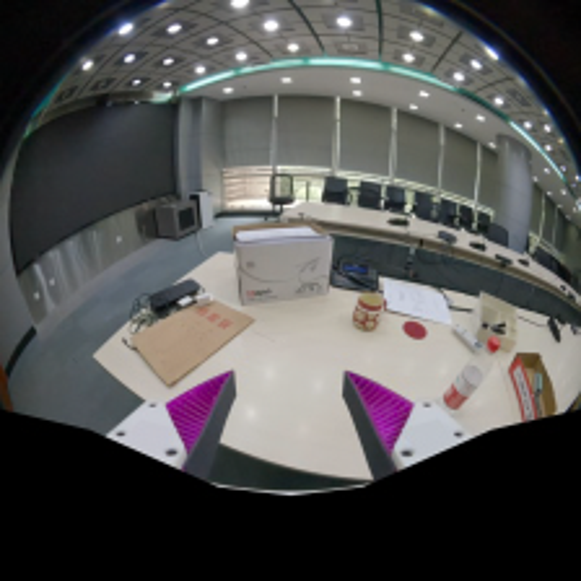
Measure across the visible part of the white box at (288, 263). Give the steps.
True size ≈ 31.6 cm
Edges: (236, 268), (331, 259)
Size in the image = √((331 - 236)² + (268 - 259)²) = 95 px
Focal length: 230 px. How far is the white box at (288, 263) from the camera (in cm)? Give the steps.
Distance from the camera = focal length · true size / size in the image = 230 · 31.6 / 95 = 76.5 cm
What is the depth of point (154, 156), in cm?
291.0
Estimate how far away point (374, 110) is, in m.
3.529
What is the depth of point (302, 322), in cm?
69.0
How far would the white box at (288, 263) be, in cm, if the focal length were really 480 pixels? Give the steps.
Distance from the camera = focal length · true size / size in the image = 480 · 31.6 / 95 = 159.7 cm
